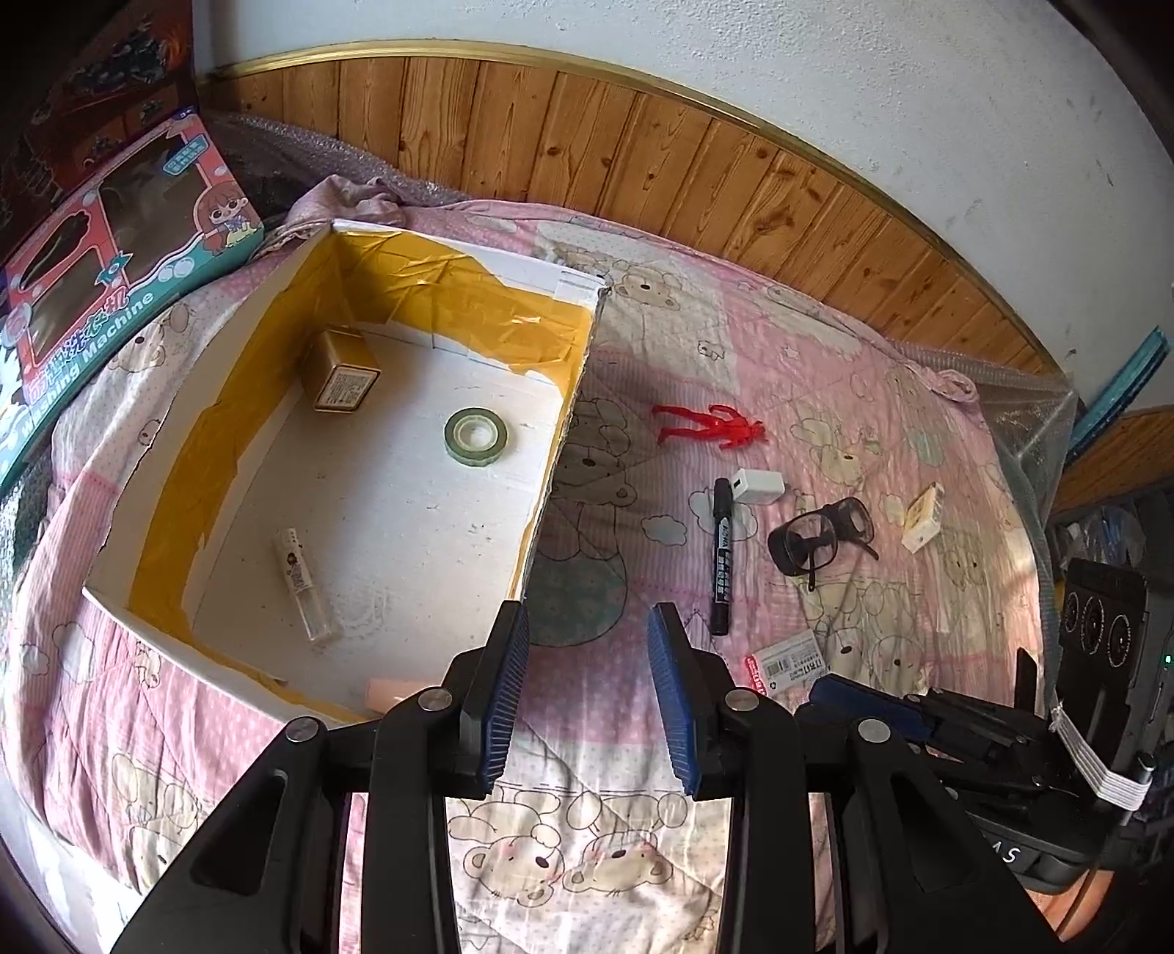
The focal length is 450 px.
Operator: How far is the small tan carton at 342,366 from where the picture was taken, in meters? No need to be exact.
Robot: The depth is 0.28 meters.
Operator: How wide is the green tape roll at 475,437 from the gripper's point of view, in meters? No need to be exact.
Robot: It's about 0.05 meters across.
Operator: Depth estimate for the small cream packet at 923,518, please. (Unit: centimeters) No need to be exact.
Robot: 41 centimeters, roughly.
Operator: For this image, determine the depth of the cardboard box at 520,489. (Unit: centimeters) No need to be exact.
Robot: It's roughly 34 centimeters from the lens.
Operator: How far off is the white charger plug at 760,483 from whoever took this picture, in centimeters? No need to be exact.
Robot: About 37 centimeters from the camera.
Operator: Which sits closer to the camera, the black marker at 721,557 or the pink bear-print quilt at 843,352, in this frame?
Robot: It's the black marker.
